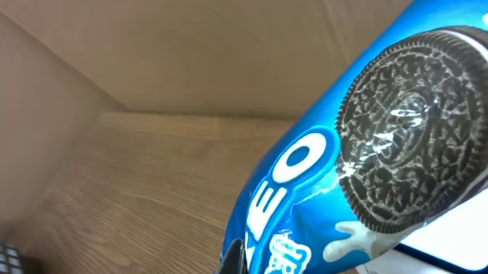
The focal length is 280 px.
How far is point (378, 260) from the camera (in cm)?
18.4
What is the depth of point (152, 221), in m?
0.416
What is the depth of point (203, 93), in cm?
43.2
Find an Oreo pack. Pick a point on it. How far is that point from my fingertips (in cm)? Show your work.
Where the fingertips would meet: pixel (259, 255), depth ≈ 9.5 cm
Oreo pack: pixel (416, 132), depth ≈ 6.2 cm
Ahead = object depth - fingertip depth = 6.2 - 9.5 = -3.3 cm
Right of the fingertips ≈ 3.5 cm
Down from the fingertips ≈ -3.9 cm
Distance = √(ahead² + right² + down²) = √((-3.3)² + 3.5² + (-3.9)²) = 6.2 cm
